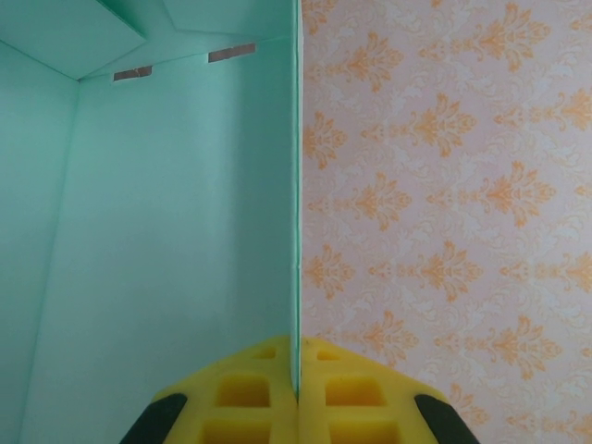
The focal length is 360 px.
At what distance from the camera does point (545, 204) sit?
0.324 m

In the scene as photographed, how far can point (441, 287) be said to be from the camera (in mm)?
358

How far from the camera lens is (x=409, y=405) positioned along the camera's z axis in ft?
0.198

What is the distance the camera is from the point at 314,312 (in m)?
0.403

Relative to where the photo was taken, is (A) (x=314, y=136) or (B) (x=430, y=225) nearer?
(B) (x=430, y=225)

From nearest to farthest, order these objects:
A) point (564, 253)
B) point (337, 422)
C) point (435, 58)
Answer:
point (337, 422) → point (564, 253) → point (435, 58)

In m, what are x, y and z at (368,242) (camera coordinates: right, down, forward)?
(0.072, 0.025, 0.379)

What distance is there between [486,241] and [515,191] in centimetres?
5.3

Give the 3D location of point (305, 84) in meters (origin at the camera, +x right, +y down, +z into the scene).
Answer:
(0.006, -0.145, 0.391)

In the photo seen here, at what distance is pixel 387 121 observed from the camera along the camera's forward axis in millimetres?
366

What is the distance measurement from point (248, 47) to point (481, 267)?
0.965 ft

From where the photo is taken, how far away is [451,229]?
1.153 ft

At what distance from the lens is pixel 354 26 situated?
0.371m

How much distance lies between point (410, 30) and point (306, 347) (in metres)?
0.362

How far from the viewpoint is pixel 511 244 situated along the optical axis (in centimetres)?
33.5

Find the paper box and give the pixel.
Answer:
(166, 231)

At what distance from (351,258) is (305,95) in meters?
0.182
